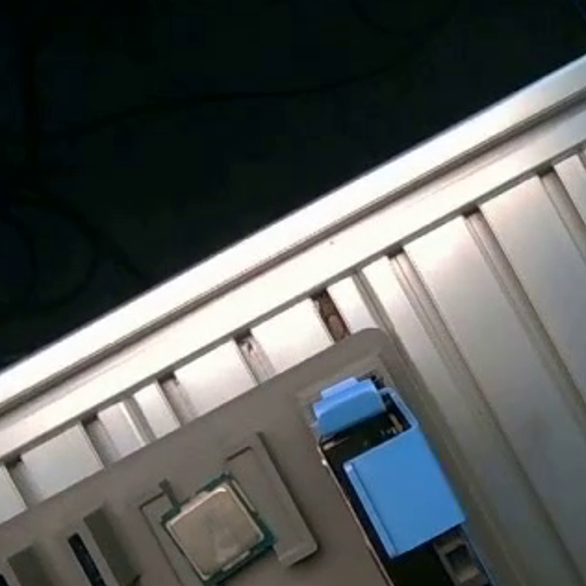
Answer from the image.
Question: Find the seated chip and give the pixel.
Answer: 214,531

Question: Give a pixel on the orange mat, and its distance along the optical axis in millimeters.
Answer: Not in view.

